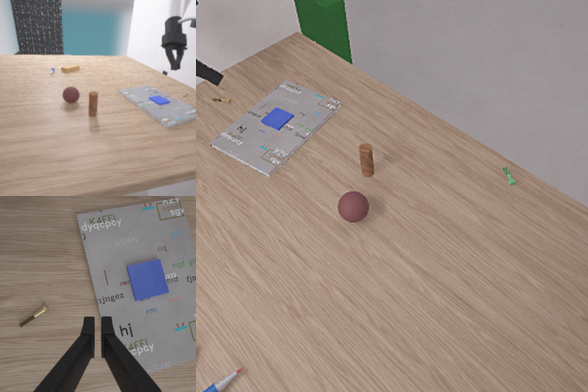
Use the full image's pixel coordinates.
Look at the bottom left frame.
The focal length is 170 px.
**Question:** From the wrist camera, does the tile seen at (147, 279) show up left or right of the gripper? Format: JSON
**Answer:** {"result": "right"}

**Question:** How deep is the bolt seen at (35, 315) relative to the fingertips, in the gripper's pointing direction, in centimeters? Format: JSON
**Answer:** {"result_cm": 8.4}

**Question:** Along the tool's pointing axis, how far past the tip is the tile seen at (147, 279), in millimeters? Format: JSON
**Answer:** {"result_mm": 115}

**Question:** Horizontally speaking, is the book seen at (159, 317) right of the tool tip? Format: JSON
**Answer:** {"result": true}

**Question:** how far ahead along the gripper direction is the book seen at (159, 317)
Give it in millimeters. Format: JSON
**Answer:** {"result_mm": 92}

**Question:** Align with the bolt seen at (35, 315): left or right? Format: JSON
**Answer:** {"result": "left"}

